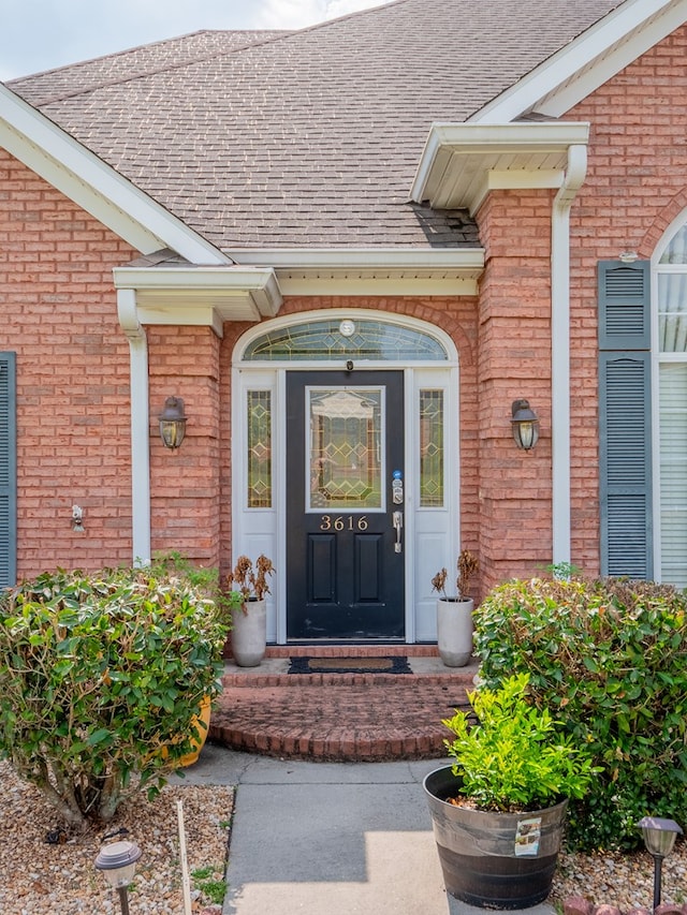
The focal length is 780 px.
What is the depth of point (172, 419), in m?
5.75
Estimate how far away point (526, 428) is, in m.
5.57
